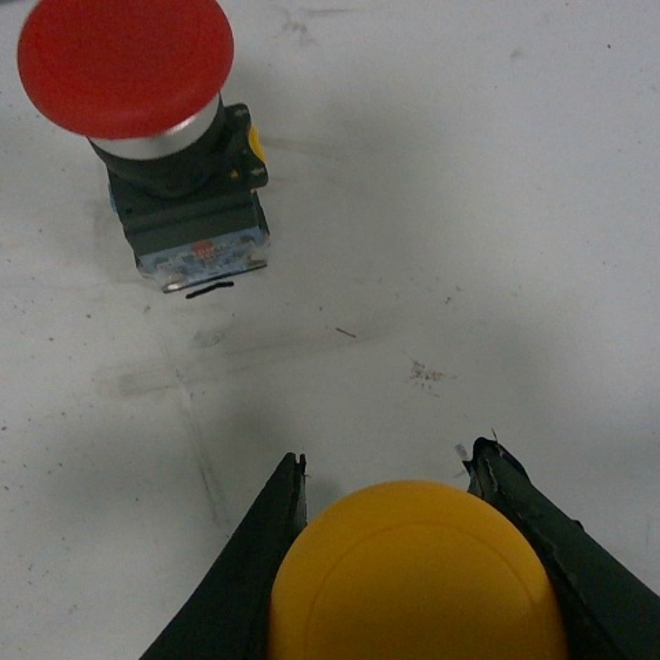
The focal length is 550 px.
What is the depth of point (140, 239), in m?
0.132
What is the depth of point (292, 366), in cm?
15.4
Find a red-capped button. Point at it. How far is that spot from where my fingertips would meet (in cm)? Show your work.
Where the fingertips would meet: at (364, 459), depth ≈ 10.0 cm
Red-capped button: at (114, 69), depth ≈ 9.5 cm
Forward = object depth - fingertip depth = 9.5 - 10.0 = -0.5 cm
Right of the fingertips ≈ -4.4 cm
Down from the fingertips ≈ -6.9 cm
Distance = sqrt(forward^2 + right^2 + down^2) = sqrt((-0.5)^2 + (-4.4)^2 + (-6.9)^2) = 8.2 cm
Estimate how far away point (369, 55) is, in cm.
19.0
